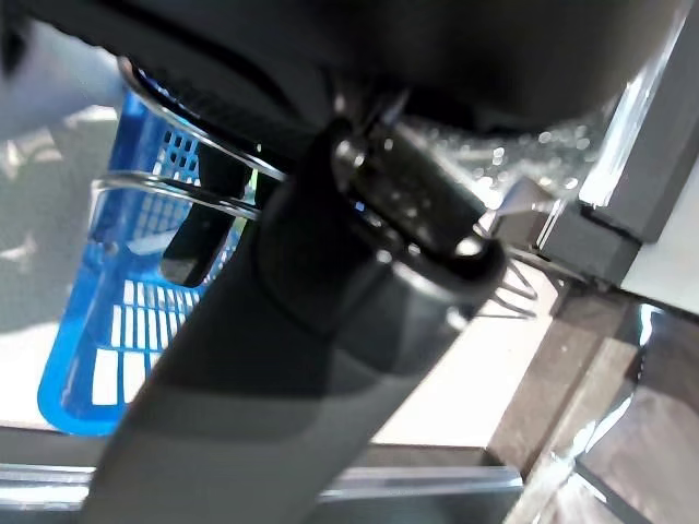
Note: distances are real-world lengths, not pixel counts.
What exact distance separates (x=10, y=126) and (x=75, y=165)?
6.7 centimetres

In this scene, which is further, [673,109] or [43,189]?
[673,109]

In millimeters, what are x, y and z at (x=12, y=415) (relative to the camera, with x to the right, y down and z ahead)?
(-441, 185, 411)

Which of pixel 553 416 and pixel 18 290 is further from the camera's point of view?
pixel 553 416

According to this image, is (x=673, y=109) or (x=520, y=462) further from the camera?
(x=520, y=462)

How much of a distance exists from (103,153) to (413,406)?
683 mm

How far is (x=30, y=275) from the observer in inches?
14.83

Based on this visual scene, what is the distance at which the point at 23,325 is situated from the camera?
38.8 centimetres

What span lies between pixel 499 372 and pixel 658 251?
0.396 meters

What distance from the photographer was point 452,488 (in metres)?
0.650

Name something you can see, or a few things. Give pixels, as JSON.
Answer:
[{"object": "metal handle", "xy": [165, 189]}]

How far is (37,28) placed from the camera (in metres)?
0.315

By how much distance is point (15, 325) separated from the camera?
0.385 meters

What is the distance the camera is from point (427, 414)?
724 millimetres

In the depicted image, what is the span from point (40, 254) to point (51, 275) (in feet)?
0.087

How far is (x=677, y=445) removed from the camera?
67.4 centimetres

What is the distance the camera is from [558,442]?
73.6cm

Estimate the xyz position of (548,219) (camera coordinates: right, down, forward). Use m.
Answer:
(0.311, -0.086, 0.506)
